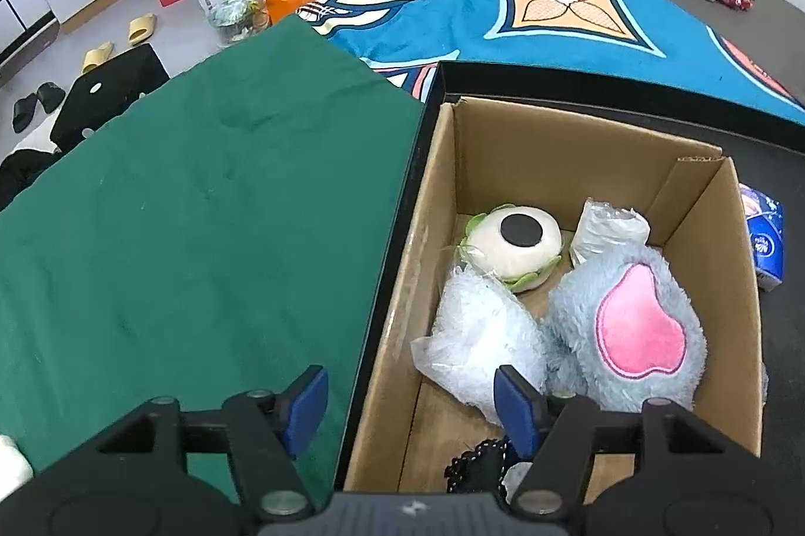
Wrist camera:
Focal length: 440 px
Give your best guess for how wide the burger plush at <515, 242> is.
5.3 centimeters
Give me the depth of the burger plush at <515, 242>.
22.4 centimeters
